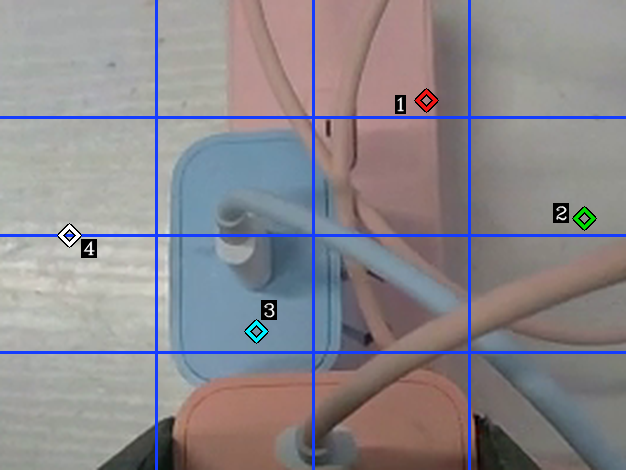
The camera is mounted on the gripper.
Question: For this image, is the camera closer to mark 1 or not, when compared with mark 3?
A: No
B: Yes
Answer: A

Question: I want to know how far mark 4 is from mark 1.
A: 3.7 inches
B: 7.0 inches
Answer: A

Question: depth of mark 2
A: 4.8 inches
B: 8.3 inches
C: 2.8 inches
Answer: B

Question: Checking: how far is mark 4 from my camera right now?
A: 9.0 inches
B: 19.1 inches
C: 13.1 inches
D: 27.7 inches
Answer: A

